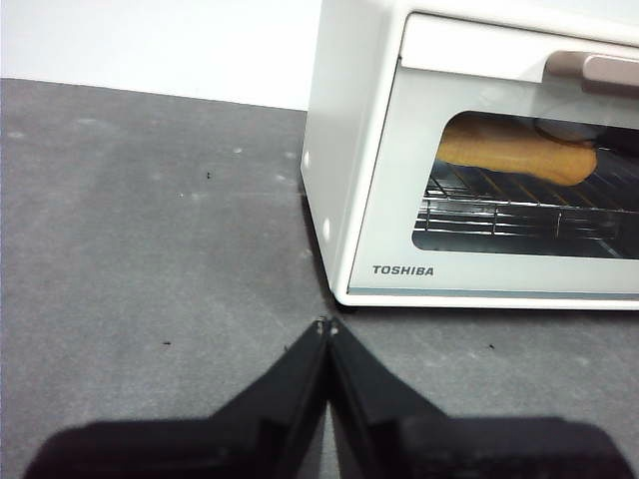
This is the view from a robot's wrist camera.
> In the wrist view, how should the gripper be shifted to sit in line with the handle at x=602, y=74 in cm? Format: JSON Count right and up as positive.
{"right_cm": 12.2, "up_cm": 6.9}
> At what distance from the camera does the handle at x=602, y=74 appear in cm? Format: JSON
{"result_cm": 20.4}
